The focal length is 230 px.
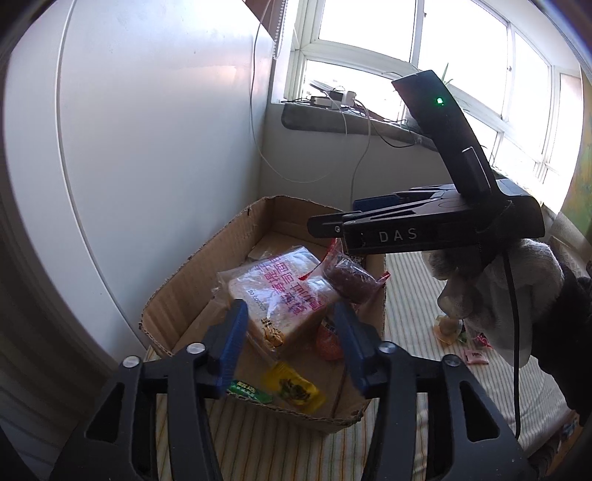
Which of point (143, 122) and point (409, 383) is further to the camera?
point (143, 122)

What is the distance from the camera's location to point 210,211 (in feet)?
1.139

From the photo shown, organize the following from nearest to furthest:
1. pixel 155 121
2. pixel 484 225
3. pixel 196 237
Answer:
pixel 484 225 → pixel 155 121 → pixel 196 237

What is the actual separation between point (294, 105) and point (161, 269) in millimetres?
571

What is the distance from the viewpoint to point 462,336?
0.217 meters

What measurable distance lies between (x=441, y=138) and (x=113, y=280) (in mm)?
241

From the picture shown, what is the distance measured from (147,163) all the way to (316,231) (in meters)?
0.160

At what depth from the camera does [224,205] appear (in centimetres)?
41.4

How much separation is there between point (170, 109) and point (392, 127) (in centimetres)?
61.3

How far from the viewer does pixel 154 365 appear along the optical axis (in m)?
0.064

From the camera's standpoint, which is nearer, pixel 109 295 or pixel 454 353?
pixel 109 295

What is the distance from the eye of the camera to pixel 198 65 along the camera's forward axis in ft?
0.588

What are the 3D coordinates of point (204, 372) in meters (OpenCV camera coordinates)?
(-0.030, 0.043, 0.064)

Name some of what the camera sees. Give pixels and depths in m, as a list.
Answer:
- bagged sliced bread (281, 296): 0.197 m

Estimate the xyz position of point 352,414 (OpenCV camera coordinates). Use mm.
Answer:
(35, 97, 101)

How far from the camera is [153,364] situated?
6.4cm

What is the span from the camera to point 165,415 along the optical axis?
0.122 meters

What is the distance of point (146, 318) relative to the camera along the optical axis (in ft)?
0.449
